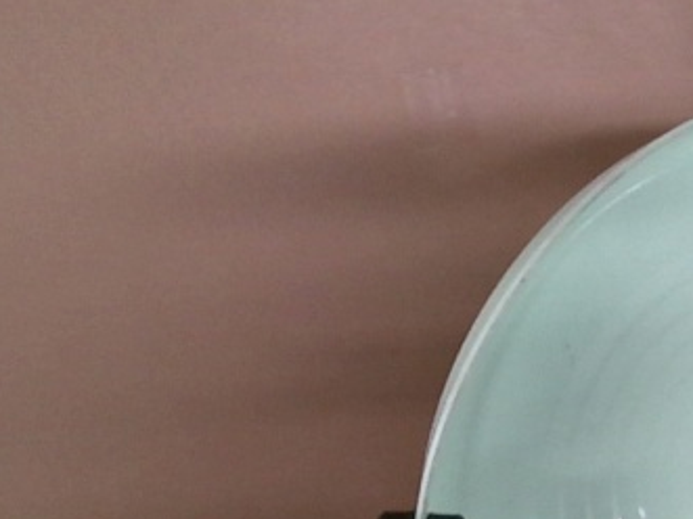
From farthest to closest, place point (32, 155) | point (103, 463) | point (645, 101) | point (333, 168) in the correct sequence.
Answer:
point (103, 463), point (32, 155), point (333, 168), point (645, 101)

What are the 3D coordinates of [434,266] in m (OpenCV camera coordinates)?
(0.035, 0.003, 0.318)

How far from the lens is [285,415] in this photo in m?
0.345

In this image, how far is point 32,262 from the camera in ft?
1.143

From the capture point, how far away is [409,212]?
1.033 feet

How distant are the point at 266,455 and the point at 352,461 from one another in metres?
0.036

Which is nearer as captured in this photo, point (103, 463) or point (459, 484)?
point (459, 484)

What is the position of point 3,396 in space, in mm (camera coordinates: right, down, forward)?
(-143, 58, 366)

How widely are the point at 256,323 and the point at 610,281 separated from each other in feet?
0.673

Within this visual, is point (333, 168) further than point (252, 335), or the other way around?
point (252, 335)

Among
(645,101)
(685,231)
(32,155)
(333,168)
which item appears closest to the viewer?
(685,231)

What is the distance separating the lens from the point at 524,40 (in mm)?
291

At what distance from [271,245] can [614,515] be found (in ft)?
0.628

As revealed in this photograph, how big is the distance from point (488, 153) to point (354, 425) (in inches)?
4.95

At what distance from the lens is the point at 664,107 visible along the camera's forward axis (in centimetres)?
28.7

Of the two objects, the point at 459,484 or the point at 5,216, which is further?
the point at 5,216

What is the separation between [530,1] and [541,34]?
0.012 meters

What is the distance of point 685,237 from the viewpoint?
15.2cm

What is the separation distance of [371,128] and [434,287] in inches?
2.62

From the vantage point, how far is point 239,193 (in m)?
0.325

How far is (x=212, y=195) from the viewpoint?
0.328 m

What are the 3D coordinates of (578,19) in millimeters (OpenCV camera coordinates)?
(84, -87, 286)

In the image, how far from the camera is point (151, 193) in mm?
332
